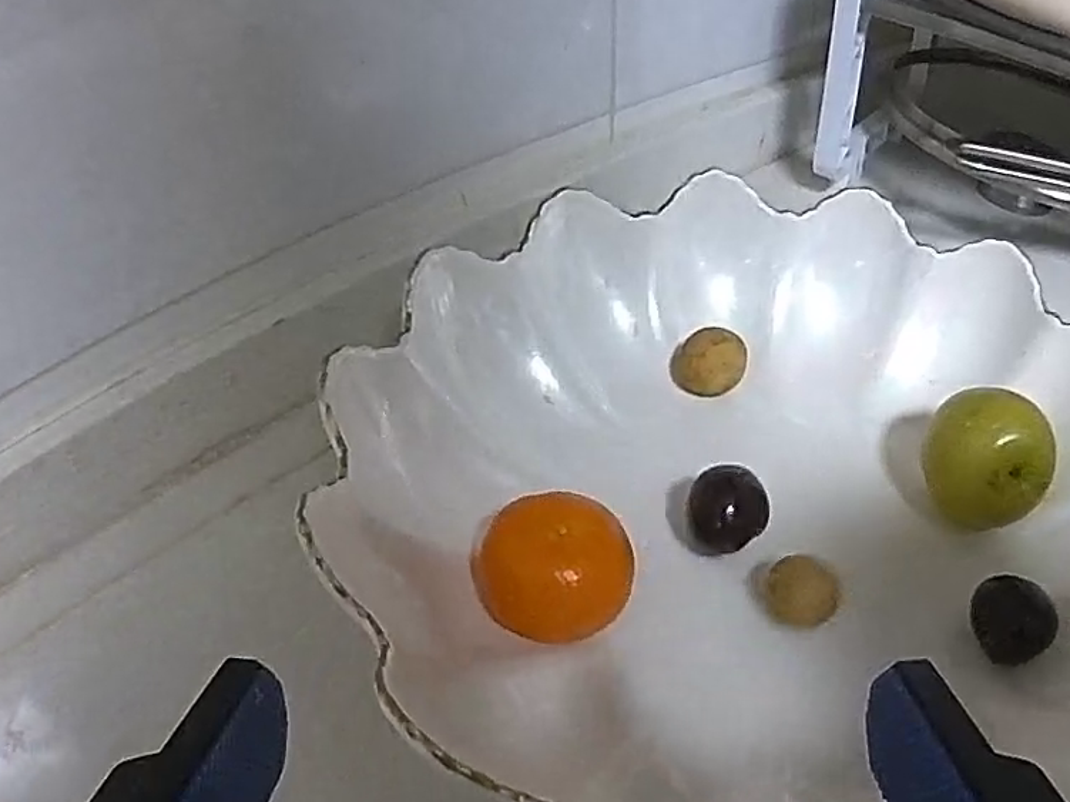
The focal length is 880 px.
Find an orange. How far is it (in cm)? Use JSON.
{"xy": [550, 559], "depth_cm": 24.0}
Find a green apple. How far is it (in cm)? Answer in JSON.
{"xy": [993, 455], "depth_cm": 26.2}
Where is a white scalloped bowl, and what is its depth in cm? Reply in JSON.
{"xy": [693, 745], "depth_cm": 23.2}
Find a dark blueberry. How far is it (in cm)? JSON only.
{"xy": [1016, 616], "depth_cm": 23.5}
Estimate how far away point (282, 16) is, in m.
0.270
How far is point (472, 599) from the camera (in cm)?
25.1
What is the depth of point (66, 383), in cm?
27.5
